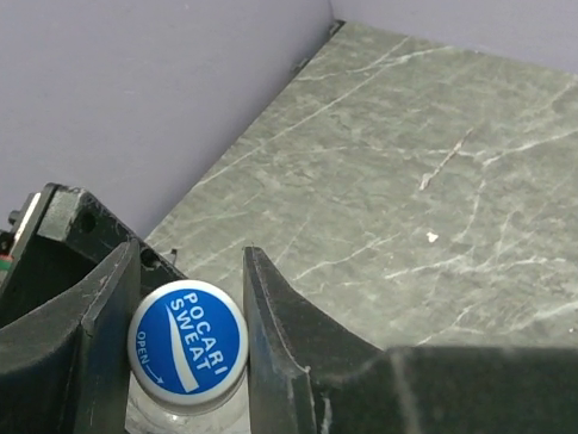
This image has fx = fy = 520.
Is the distance from the camera to point <49, 235> greater than the distance to point <104, 284>? Yes
Depth of point <89, 222> from the viewer? 181 mm
Looking at this photo, is point <131, 131> farther from the camera than point <63, 70>? Yes
From this vantage point, how far off is point <30, 32>? 513 mm
Where along the depth axis is point <441, 144>, counting from the camera? 659 mm
